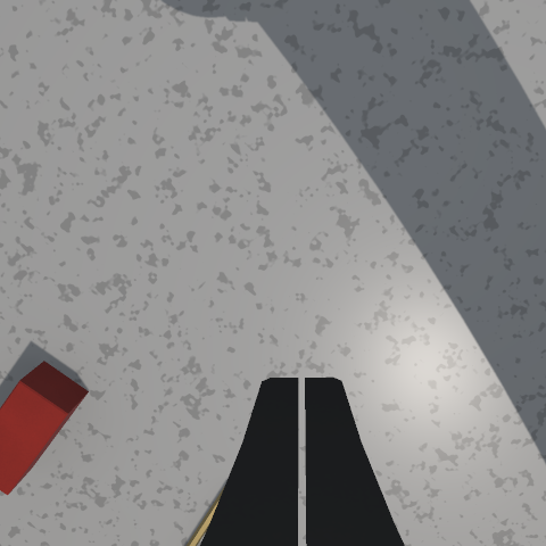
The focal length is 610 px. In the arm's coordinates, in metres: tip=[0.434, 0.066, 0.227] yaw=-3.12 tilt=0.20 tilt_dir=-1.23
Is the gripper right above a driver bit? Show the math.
Driver bit: at (204, 524)
Where the gripper would land: (327, 219)
Gap right in the picture: about -0.062 m
Gap up in the picture: about -0.161 m
Picture right, in the arm's axes = (cos(yaw), sin(yaw)) = (cos(-3.12), sin(-3.12)) = (-1.000, -0.022)
Picture up, in the arm's axes = (-sin(yaw), cos(yaw)) = (0.022, -1.000)
Move = gap right * picture right + gap up * picture up = -0.062 * (-1.000, -0.022) + (-0.161) * (0.022, -1.000) = (0.058, 0.162) m
New position = tip + move = (0.434, 0.066) + (0.058, 0.162) = (0.492, 0.228) m
Length of the move = sqrt(0.058^2 + 0.162^2) = 0.172 m
Lined up (within 0.02 m)? 0.172 >= 0.02, so no
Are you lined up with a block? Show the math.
Block: at (24, 427)
Where the gripper would land: (327, 219)
Gap right in the picture: about -0.140 m
Gap up in the picture: about -0.095 m
Picture right, in the arm's axes = (cos(yaw), sin(yaw)) = (cos(-3.12), sin(-3.12)) = (-1.000, -0.022)
Picture up, in the arm's axes = (-sin(yaw), cos(yaw)) = (0.022, -1.000)
Move = gap right * picture right + gap up * picture up = -0.140 * (-1.000, -0.022) + (-0.095) * (0.022, -1.000) = (0.138, 0.098) m
New position = tip + move = (0.434, 0.066) + (0.138, 0.098) = (0.572, 0.164) m
Length of the move = sqrt(0.138^2 + 0.098^2) = 0.169 m
Lined up (within 0.02 m)? 0.169 >= 0.02, so no
